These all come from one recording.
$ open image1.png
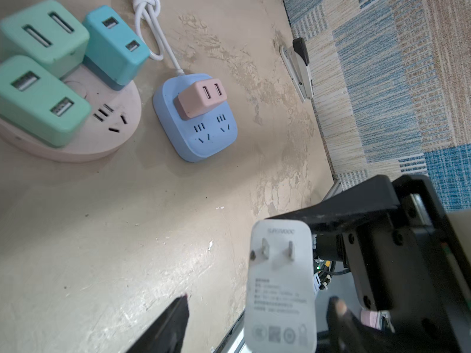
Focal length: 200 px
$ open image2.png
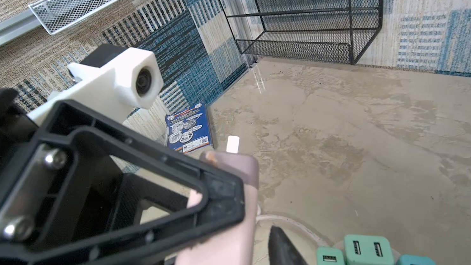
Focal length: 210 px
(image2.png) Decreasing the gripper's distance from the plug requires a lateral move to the right.
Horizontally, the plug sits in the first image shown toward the left.
